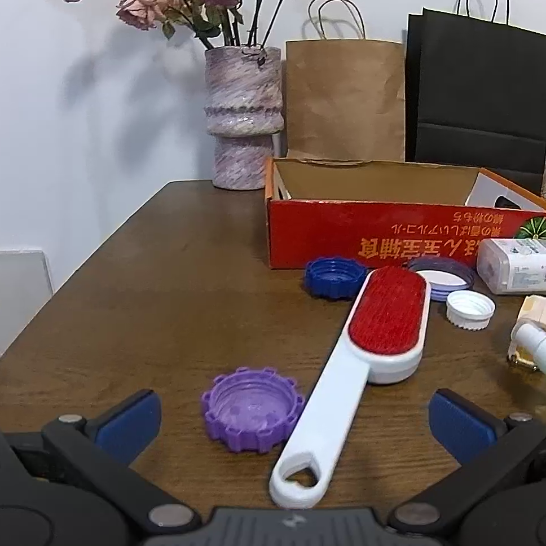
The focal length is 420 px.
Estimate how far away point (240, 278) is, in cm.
39.4
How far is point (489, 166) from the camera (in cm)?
65.0
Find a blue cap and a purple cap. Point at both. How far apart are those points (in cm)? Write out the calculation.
Blue cap: pixel (334, 278), depth ~ 36.7 cm
Purple cap: pixel (252, 409), depth ~ 22.1 cm
Gap across the image ~ 9.4 cm
Depth gap = 36.7 - 22.1 = 14.6 cm
Total distance = sqrt(gap across the image**2 + depth gap**2) = sqrt(9.4**2 + 14.6**2) = 17.4 cm
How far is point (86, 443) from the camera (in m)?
0.080
